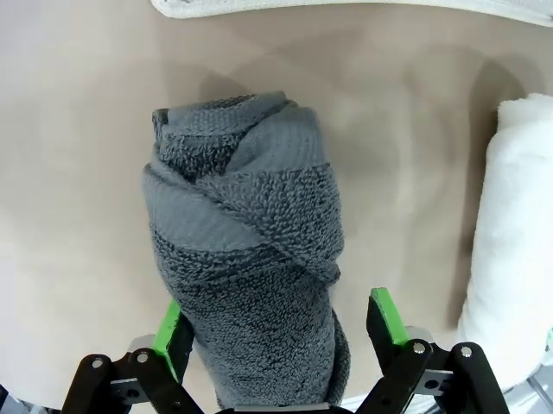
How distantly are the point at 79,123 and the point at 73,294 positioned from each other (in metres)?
0.12

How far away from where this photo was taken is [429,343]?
0.10 m

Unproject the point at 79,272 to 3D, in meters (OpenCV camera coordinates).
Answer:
(-0.126, 0.039, 0.172)

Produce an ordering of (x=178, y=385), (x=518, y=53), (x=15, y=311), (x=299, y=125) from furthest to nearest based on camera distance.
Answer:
1. (x=15, y=311)
2. (x=518, y=53)
3. (x=299, y=125)
4. (x=178, y=385)

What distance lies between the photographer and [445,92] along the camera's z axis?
15.3 cm

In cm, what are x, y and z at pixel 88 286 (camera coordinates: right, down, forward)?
(-12.3, 4.9, 17.7)

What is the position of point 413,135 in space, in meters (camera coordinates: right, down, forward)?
(0.078, -0.043, 0.162)

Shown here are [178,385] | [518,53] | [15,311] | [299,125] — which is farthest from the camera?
[15,311]

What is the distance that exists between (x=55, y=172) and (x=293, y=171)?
139 millimetres

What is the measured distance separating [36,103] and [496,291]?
11.61 inches

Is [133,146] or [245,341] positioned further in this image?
[133,146]

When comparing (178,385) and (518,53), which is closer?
(178,385)

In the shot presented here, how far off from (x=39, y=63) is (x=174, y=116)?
0.10 meters

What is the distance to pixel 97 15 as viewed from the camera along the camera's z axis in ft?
0.39

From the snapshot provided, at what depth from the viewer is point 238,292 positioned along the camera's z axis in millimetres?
108

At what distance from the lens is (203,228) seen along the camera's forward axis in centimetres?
10.2

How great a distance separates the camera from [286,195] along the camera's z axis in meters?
0.10

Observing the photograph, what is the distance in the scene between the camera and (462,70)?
0.15 m

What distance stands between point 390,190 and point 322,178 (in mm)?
86

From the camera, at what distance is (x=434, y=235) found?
19.0cm

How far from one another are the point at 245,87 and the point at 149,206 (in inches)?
2.93

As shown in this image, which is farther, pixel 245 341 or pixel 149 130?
pixel 149 130

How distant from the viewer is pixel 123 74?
0.13m
